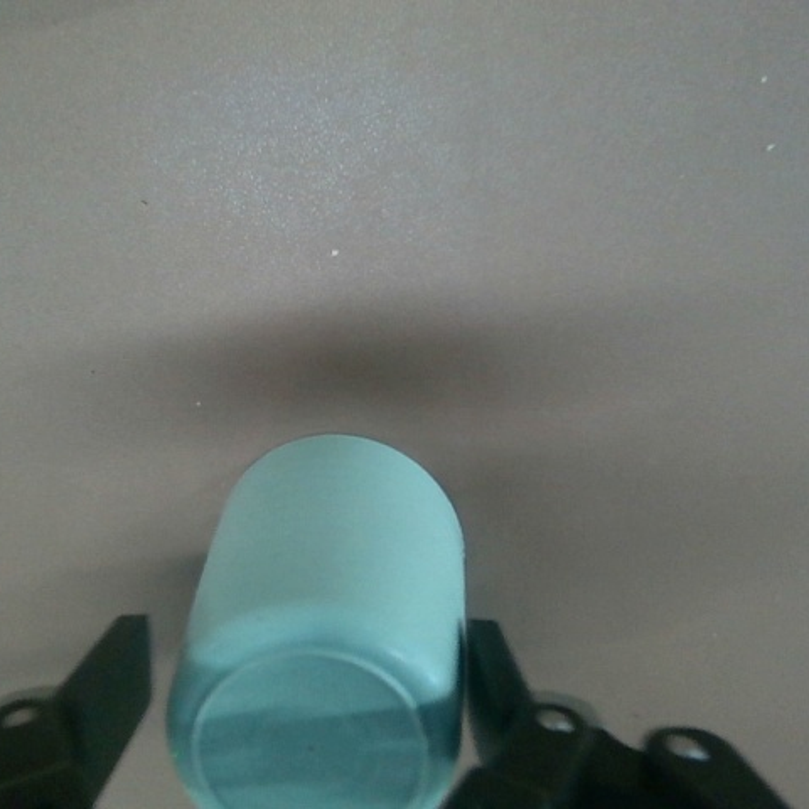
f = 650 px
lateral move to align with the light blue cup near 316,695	0.3 cm to the right.
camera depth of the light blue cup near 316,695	11.4 cm.
